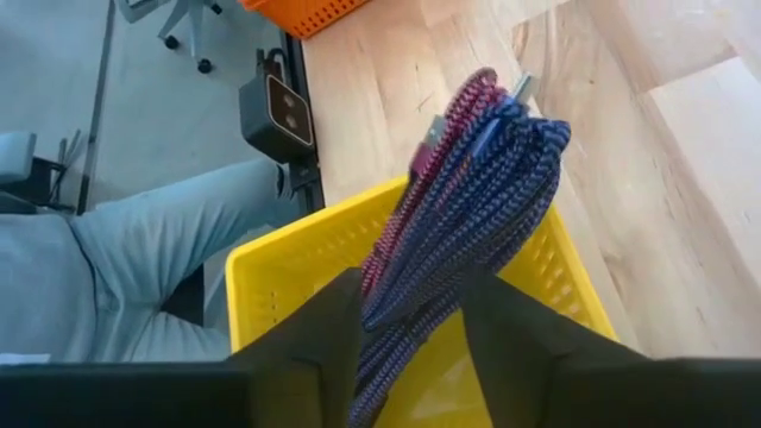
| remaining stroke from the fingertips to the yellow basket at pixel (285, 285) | 0.09 m. |
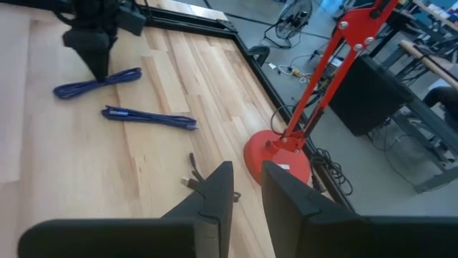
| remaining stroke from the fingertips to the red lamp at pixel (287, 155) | 0.34 m. |
